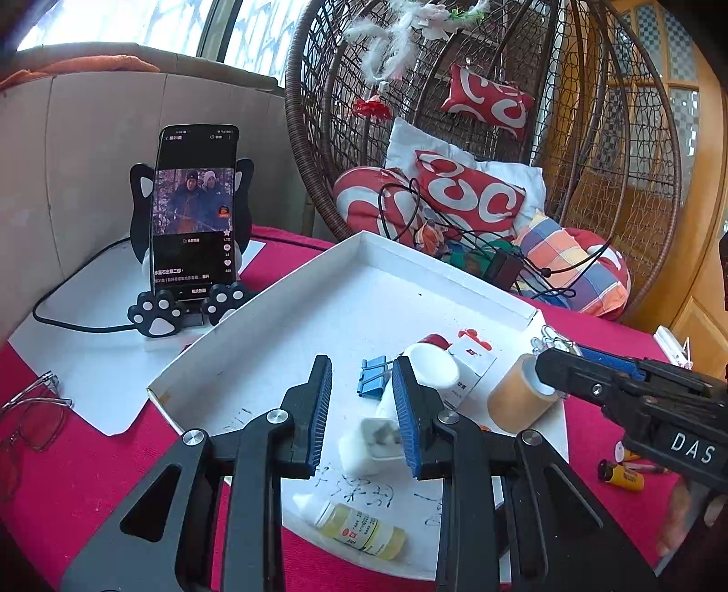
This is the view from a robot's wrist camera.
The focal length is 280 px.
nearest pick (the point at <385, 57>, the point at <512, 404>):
The point at <512, 404>
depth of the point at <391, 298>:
31.0 centimeters
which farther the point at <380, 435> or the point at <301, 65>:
The point at <301, 65>
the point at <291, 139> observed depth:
34.9 centimeters
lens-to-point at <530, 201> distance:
75.0 centimeters
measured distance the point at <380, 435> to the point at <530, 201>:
91.2 centimeters
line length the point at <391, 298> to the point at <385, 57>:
52.8 centimeters
